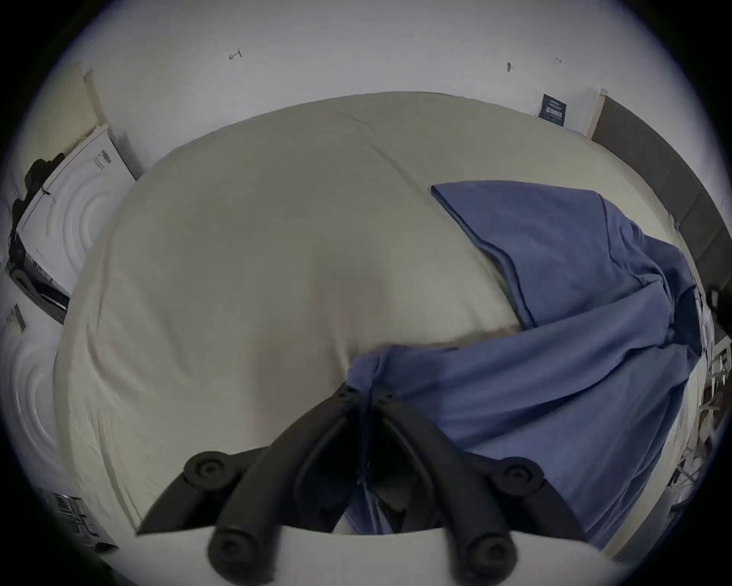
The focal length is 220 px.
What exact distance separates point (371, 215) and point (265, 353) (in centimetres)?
12.5

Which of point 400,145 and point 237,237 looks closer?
point 237,237

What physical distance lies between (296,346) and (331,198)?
13.1 cm

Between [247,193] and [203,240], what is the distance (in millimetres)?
73

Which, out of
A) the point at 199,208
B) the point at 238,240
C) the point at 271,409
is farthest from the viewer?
the point at 199,208

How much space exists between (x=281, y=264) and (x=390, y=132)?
260 mm

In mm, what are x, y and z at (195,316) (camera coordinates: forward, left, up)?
(131, 131, -17)

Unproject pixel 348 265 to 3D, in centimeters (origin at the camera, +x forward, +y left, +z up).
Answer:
(14.2, 1.2, 1.9)

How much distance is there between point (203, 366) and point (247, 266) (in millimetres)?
80

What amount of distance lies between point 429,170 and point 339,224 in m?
0.121

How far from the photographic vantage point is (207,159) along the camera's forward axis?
0.308 meters

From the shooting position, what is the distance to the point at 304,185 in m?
0.194

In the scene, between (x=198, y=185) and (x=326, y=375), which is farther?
(x=198, y=185)

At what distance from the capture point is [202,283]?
0.145 m

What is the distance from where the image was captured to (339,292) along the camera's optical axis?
13.2cm

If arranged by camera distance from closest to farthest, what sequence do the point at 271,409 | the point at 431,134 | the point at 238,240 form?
1. the point at 271,409
2. the point at 238,240
3. the point at 431,134

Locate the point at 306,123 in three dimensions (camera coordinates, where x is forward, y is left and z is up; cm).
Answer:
(32.9, 11.9, 33.7)

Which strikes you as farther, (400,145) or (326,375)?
(400,145)

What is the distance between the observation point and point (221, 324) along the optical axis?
127 millimetres

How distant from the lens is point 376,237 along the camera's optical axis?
0.153 m

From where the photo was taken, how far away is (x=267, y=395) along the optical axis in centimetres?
10.5

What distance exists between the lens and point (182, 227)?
0.189m

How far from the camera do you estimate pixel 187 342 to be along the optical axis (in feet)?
0.398
